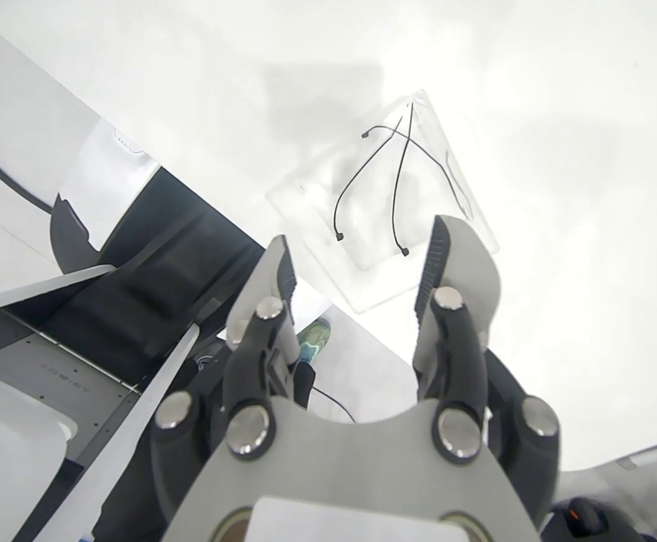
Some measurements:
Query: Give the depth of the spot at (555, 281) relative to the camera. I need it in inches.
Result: 7.5 inches
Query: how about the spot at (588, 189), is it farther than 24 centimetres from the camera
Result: no
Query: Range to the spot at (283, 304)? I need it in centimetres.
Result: 9.3 centimetres
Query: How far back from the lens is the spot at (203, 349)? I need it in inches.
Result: 29.8 inches
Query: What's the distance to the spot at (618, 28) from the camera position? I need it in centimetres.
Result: 10.9 centimetres
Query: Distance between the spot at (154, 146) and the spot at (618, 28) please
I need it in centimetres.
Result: 27.4 centimetres
